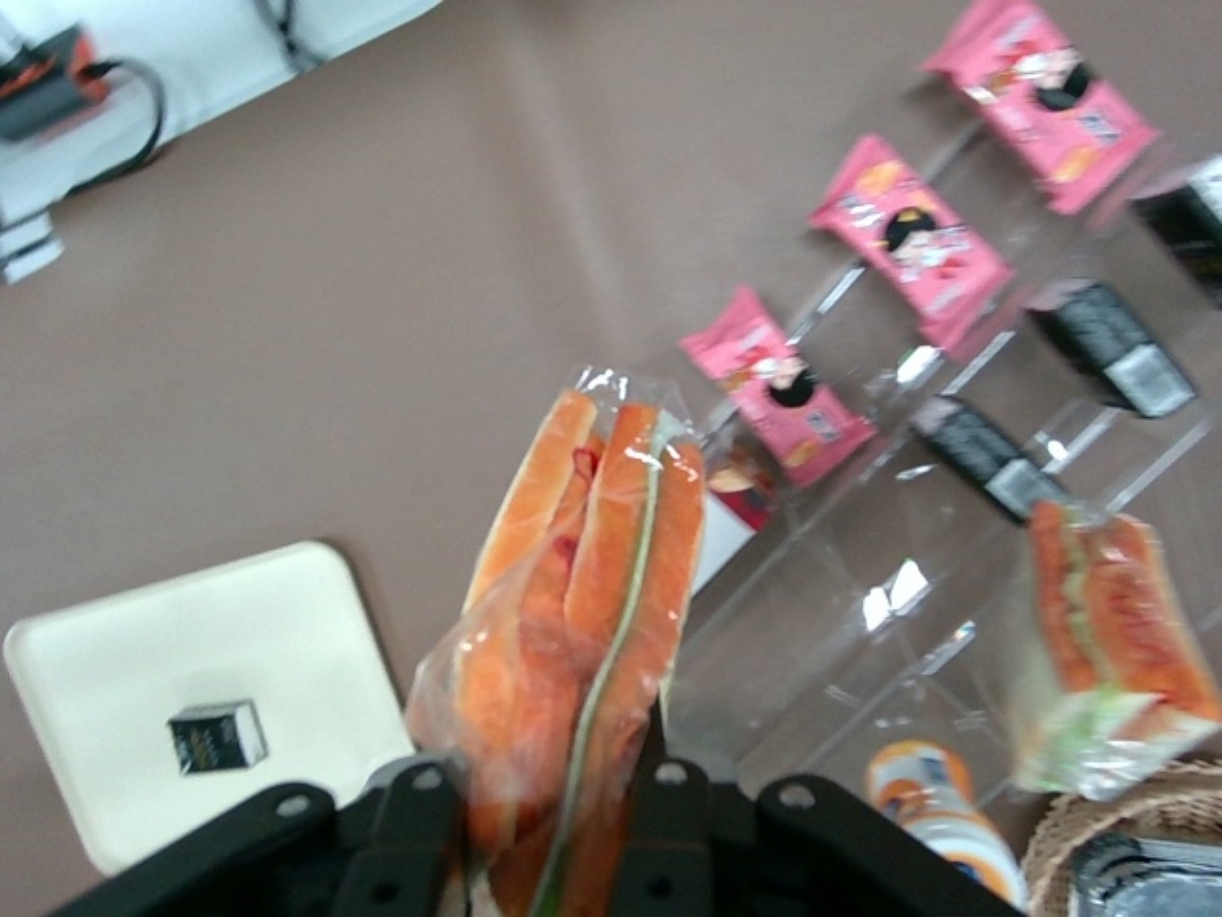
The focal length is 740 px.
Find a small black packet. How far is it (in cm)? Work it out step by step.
Location: (948, 425)
Edge pixels: (926, 404), (1033, 501)
Size in pixels = √((1033 - 926)² + (501 - 404)²) = 144 px
Real size ≈ 7.1 cm
Depth = focal length × real size / size in pixels = 740 × 7.1 / 144 = 36.5 cm
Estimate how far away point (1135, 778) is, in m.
0.306
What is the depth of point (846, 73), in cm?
47.2
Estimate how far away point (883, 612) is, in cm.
52.6
